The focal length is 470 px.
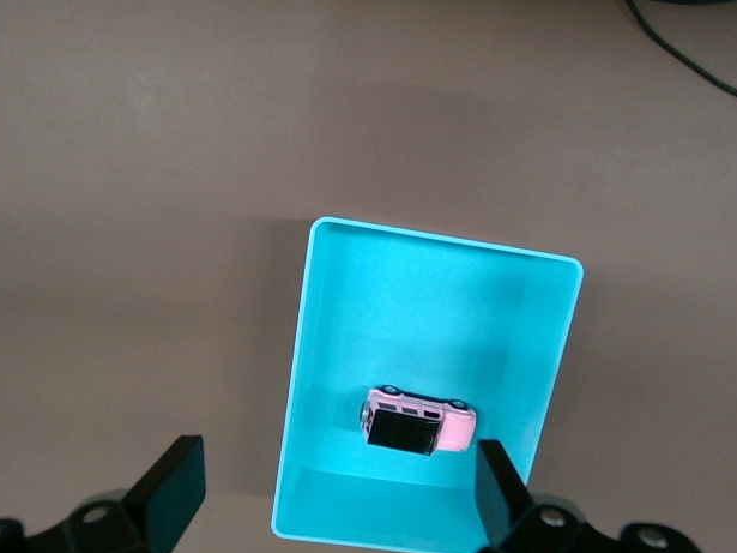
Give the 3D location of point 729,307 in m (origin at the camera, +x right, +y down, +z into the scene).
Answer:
(0.398, 0.034, 0.501)

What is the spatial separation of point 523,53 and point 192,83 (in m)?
0.327

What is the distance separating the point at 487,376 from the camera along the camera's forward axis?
509 mm

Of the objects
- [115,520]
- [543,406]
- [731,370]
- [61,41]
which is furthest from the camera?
[731,370]

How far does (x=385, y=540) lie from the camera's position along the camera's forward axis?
1.469 ft

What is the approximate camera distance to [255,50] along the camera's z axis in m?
0.451

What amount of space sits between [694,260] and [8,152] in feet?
2.369

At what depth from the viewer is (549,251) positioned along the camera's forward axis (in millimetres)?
490

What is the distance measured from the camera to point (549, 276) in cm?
42.4

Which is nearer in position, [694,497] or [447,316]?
[447,316]

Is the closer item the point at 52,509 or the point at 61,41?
the point at 61,41

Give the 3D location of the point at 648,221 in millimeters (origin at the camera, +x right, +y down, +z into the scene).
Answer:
(297, -58, 484)

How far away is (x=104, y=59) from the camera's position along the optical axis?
452 mm

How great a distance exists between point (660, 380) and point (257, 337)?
45.6 centimetres

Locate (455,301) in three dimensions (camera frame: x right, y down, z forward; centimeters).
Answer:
(9.4, 2.7, 49.6)

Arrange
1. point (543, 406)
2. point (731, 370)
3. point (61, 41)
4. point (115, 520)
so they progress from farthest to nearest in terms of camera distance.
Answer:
point (731, 370), point (61, 41), point (543, 406), point (115, 520)

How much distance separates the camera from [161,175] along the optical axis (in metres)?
0.473

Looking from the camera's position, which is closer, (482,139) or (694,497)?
(482,139)

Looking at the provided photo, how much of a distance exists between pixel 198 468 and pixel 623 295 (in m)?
0.485

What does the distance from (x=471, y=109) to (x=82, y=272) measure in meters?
0.439

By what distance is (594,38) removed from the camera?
0.451 metres

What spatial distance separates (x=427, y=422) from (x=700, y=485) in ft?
1.182

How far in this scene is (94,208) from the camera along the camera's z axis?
0.478m
